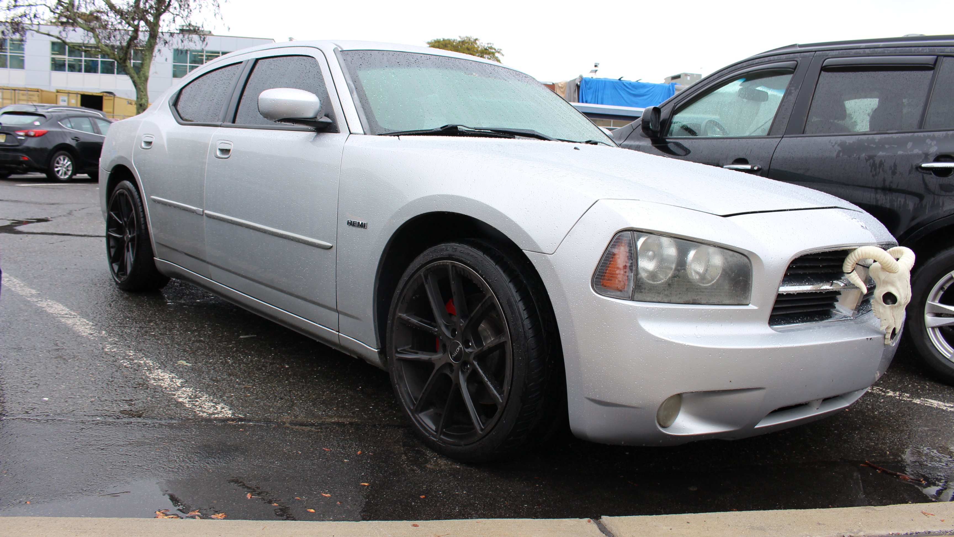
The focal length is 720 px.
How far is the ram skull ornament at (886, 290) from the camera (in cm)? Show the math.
Endpoints: (888, 249), (889, 345)
Real size ≈ 30.5 cm
Size in pixels = √((889 - 888)² + (345 - 249)²) = 96 px
Distance = focal length × real size / size in pixels = 720 × 30.5 / 96 = 228.8 cm
